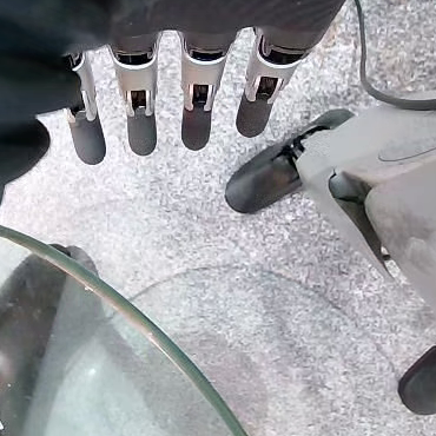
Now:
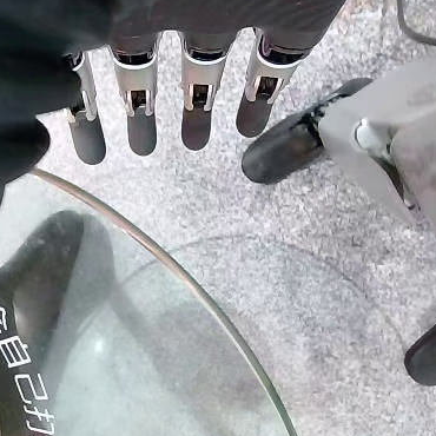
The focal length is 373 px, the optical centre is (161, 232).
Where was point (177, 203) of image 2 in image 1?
[162, 234]
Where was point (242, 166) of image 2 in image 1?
[225, 196]
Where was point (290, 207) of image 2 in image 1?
[275, 236]
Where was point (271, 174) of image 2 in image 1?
[255, 204]
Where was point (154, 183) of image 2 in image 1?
[139, 214]
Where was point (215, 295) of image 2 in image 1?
[204, 328]
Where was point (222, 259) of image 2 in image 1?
[209, 290]
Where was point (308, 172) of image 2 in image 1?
[291, 201]
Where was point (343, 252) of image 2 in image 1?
[330, 280]
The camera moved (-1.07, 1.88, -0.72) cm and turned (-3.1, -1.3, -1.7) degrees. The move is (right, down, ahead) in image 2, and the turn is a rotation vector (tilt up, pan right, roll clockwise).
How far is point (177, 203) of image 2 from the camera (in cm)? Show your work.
Same point in image 1: (162, 234)
Lens distortion: small
Without the rotation = (162, 234) rotated by (3.1, 1.3, 1.7) degrees = (171, 214)
Shift in y = 214 - 203 = 11 px
Pixels from centre = 214 - 232 = -18 px
Depth = (focal length · move down - pixels from centre · move ahead) / shift = (373 · 1.88 - (-18) · (-0.72)) / 11 = (701.24 - 12.96) / 11 = 688.28 / 11 = 62.6 cm
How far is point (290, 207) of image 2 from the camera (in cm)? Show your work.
Same point in image 1: (275, 236)
Lens distortion: small
Without the rotation = (275, 236) rotated by (3.1, 1.3, 1.7) degrees = (285, 219)
Shift in y = 219 - 207 = 12 px
Pixels from centre = 219 - 232 = -13 px
Depth = (focal length · move down - pixels from centre · move ahead) / shift = (373 · 1.88 - (-13) · (-0.72)) / 12 = (701.24 - 9.36) / 12 = 691.88 / 12 = 57.7 cm
